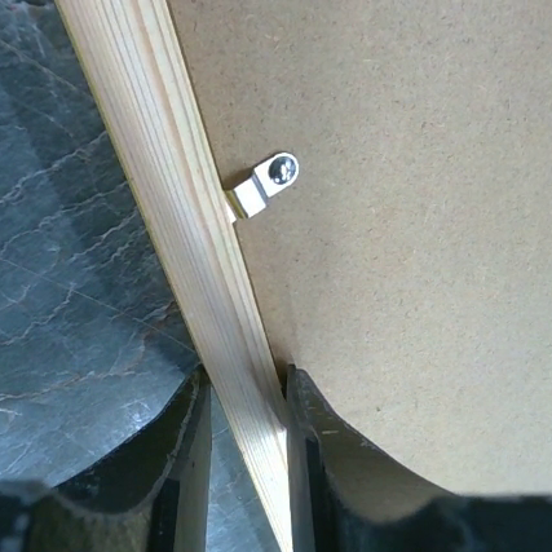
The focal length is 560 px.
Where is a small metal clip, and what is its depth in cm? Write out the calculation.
Position in the image: (273, 177)
Opposite edges: (229, 213), (294, 156)
Span in pixels = sqrt((294 - 229)^2 + (213 - 156)^2) = 86 px
True span: about 1.9 cm
Depth = focal length * true span / span in pixels = 560 * 1.9 / 86 = 12.4 cm
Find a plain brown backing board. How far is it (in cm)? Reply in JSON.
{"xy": [520, 252], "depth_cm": 17.1}
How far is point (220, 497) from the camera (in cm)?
18.7
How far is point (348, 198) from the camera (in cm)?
13.8
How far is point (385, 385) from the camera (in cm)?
18.4
